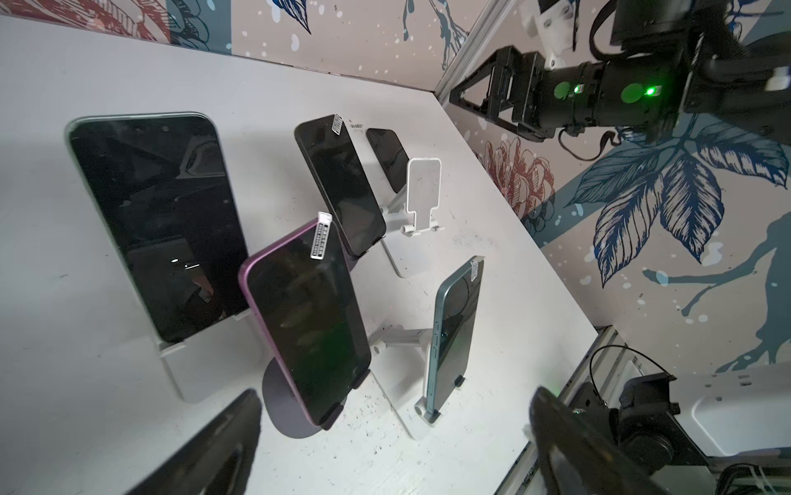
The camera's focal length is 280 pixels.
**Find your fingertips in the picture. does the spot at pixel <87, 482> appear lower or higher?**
Lower

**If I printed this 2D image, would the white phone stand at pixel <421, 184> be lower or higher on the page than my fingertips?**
Higher

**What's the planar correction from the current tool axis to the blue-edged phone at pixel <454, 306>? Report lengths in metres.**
right by 0.054 / down by 0.064

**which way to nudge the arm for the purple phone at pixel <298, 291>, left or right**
left

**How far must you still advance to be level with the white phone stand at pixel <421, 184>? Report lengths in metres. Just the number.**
0.309

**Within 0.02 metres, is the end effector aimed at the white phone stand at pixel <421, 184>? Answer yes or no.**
No

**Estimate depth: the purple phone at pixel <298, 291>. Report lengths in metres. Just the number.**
0.182

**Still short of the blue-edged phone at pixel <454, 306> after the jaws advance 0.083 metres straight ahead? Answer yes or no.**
Yes

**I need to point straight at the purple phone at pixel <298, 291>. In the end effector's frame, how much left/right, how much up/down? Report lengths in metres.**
left by 0.061 / down by 0.021

